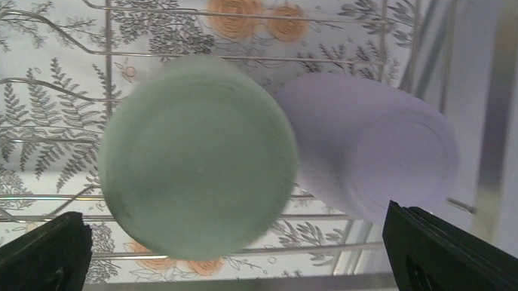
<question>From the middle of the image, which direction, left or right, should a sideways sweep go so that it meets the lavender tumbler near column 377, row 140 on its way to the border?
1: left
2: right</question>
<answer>2</answer>
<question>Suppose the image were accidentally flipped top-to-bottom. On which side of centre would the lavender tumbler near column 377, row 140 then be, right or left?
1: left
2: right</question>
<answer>2</answer>
